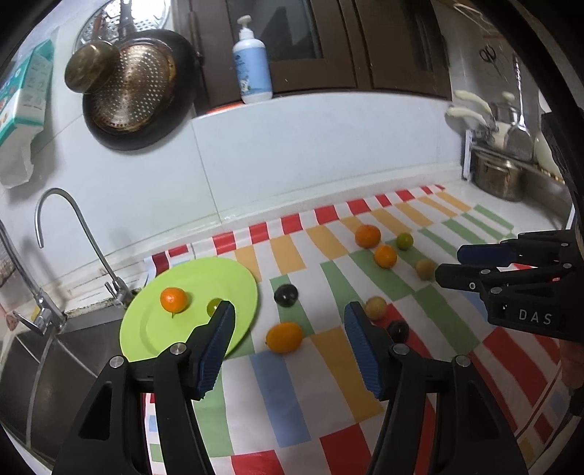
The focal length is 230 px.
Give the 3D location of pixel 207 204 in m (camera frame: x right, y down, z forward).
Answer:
(-0.157, -0.084, 0.404)

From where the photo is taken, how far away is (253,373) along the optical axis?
0.672 ft

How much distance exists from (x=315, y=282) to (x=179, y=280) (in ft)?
0.732

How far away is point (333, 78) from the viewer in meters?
0.395

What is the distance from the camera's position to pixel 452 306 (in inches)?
8.60

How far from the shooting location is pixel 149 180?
0.343 meters

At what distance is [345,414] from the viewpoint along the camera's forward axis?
6.05 inches

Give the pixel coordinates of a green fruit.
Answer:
(214, 306)

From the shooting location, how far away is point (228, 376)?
20.5cm

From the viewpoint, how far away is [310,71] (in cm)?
37.5

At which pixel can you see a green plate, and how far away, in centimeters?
(219,278), 33.0 centimeters

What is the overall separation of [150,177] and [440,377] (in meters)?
0.455

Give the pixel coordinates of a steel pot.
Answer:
[496, 175]

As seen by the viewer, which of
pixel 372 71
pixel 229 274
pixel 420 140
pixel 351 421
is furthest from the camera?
pixel 420 140

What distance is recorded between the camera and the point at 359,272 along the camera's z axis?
0.306 m

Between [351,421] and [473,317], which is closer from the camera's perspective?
[351,421]

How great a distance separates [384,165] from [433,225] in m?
0.188

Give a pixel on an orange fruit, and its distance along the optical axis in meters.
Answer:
(284,337), 0.212 meters

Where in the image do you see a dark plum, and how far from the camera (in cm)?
[285,294], 26.7 cm

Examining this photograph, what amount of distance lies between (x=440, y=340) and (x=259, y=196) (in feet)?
1.258

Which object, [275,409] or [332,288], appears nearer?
[275,409]

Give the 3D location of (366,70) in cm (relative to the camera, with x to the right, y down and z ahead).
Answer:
(18.7, -43.3, 39.4)
